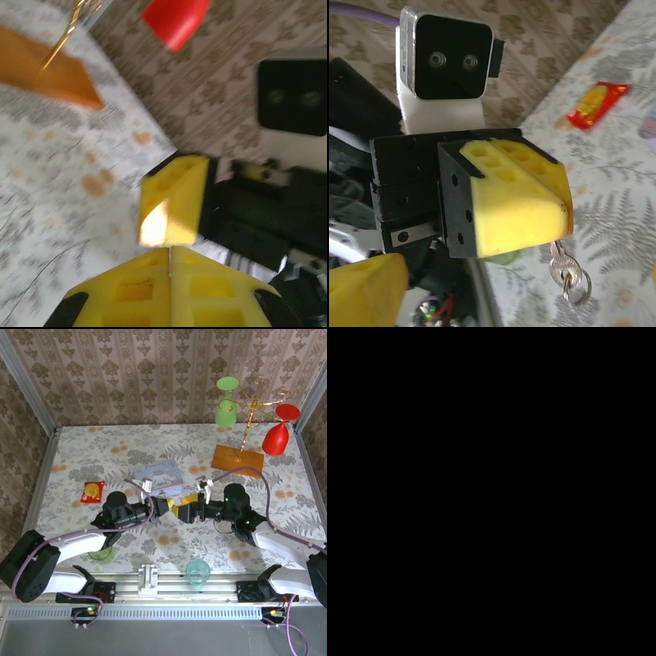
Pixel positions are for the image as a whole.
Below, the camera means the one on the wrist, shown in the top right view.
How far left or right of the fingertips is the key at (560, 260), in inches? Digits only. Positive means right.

0.5

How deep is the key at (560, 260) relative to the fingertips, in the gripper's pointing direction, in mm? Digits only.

11

